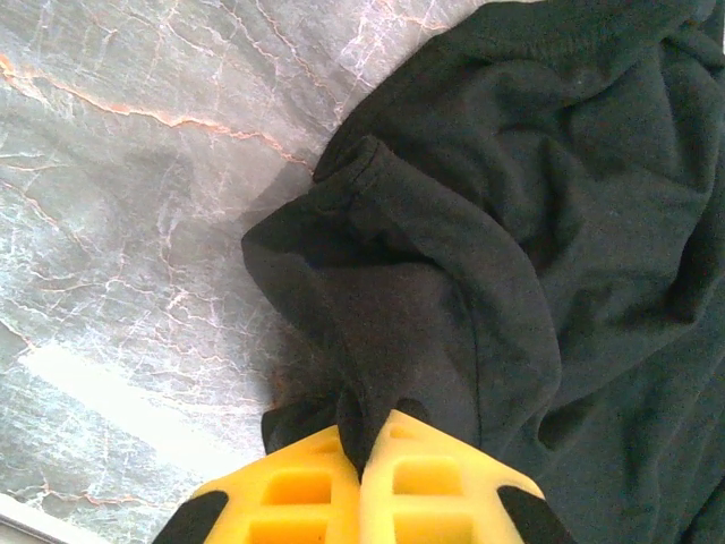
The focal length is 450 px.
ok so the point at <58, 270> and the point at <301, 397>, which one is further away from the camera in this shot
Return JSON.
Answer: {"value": "point at <301, 397>"}
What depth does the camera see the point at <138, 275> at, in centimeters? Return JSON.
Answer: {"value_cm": 17.5}
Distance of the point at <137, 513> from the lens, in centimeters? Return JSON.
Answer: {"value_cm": 19.1}
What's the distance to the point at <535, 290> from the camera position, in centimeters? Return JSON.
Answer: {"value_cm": 20.9}
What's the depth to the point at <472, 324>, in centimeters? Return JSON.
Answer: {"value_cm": 21.0}
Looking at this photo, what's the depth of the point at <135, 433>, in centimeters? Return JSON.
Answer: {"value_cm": 18.5}
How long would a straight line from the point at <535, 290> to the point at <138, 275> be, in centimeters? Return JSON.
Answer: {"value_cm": 17.4}
